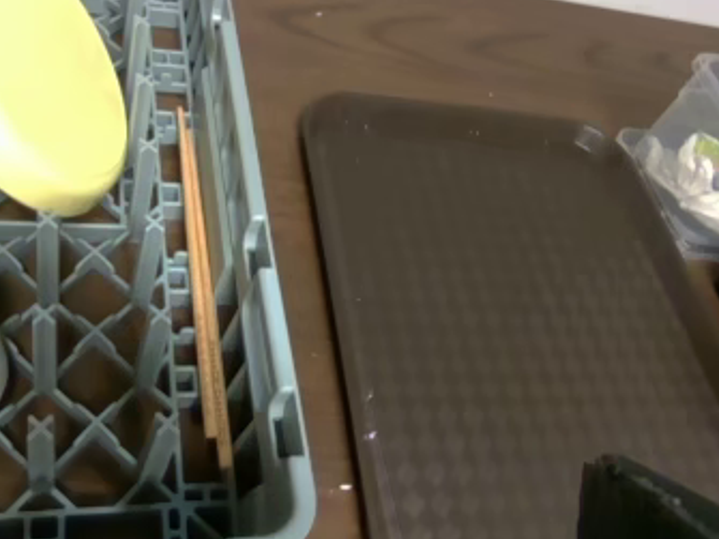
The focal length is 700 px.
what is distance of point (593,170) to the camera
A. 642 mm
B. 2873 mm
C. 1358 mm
A
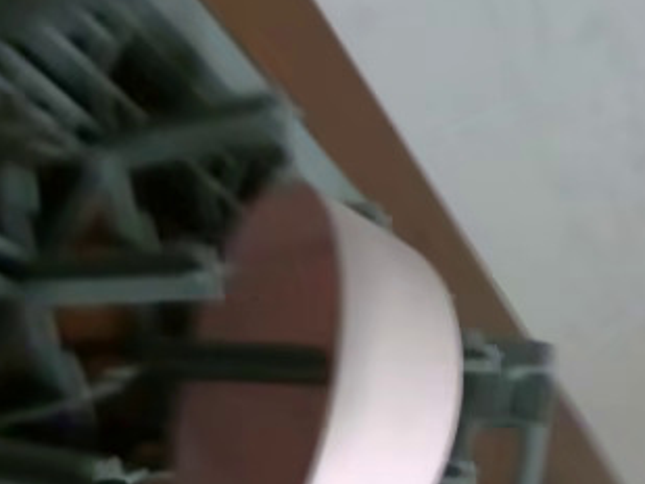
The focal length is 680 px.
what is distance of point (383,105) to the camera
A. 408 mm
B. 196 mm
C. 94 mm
A
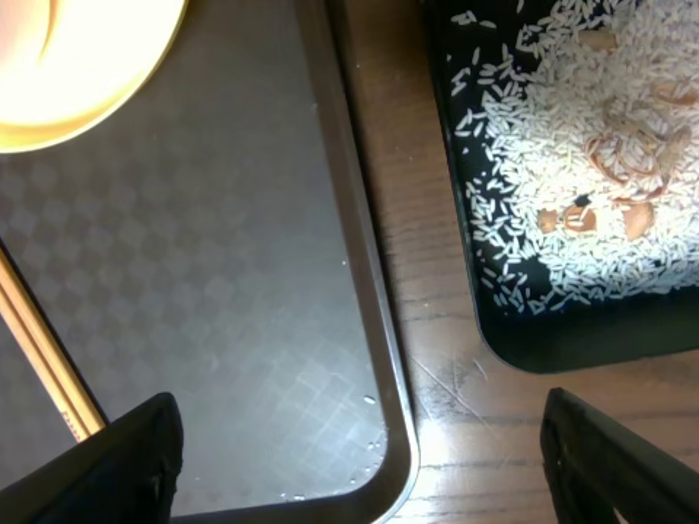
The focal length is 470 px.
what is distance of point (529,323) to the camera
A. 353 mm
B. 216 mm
B
